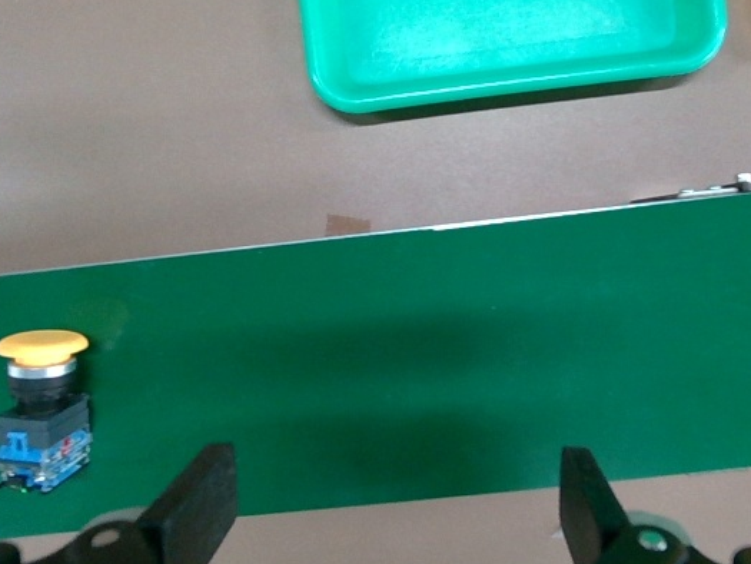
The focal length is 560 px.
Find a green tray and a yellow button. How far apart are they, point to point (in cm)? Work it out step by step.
Green tray: at (428, 7), depth ≈ 35.3 cm
Yellow button: at (43, 347), depth ≈ 28.9 cm
Offset in the image plane ≈ 28.9 cm
Depth offset = 35.3 - 28.9 = 6.4 cm
Distance = √(offset in the image plane² + depth offset²) = √(28.9² + 6.4²) = 29.6 cm
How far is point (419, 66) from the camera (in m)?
0.356
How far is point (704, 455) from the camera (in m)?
0.298
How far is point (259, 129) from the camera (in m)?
0.363
